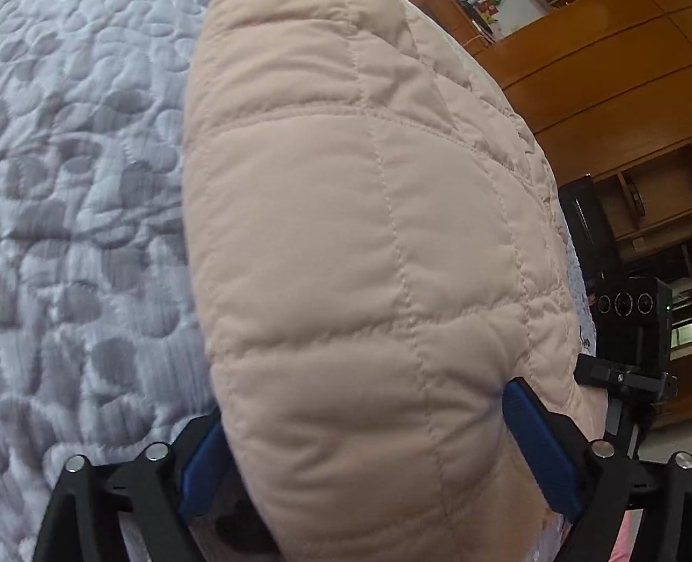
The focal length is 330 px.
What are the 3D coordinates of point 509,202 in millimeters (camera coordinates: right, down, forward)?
(67, -33, 123)

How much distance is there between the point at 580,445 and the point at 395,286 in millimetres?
68

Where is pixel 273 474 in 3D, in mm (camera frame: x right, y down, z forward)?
(-19, 47, 70)

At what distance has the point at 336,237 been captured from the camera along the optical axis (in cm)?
8.2

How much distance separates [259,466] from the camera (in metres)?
0.071

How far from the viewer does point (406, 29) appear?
0.122 m

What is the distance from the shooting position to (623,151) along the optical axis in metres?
1.070

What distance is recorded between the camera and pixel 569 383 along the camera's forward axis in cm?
12.4

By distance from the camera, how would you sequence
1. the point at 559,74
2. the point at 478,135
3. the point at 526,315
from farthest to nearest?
the point at 559,74 → the point at 478,135 → the point at 526,315

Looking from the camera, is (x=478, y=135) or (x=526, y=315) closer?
(x=526, y=315)

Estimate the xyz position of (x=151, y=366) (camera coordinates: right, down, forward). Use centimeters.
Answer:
(-6.3, 2.6, 9.0)

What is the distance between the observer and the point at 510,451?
0.326ft

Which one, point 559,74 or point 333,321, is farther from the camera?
point 559,74

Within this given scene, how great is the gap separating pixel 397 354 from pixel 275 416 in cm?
3.4

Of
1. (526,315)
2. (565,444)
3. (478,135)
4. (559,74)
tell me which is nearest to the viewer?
(565,444)

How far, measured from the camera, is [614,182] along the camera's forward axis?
1.170 meters

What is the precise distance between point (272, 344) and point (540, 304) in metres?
0.103

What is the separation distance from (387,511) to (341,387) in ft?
0.124

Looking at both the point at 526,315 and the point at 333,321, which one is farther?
the point at 526,315

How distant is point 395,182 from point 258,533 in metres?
0.127

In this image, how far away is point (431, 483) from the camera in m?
0.076

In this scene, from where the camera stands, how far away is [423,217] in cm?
9.2

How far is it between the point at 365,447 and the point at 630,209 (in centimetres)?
184.3
